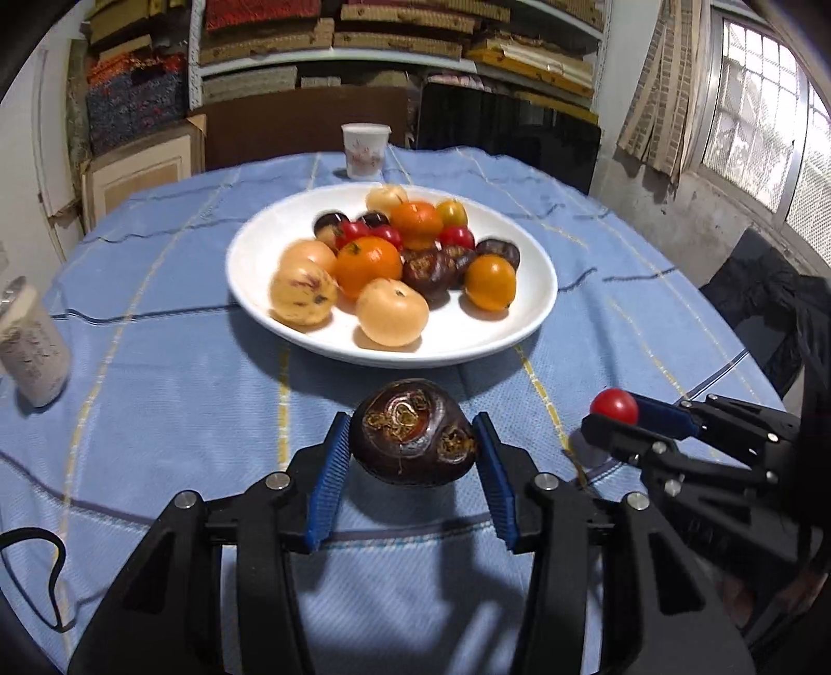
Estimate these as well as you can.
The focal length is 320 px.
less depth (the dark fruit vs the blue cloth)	the dark fruit
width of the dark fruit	4 centimetres
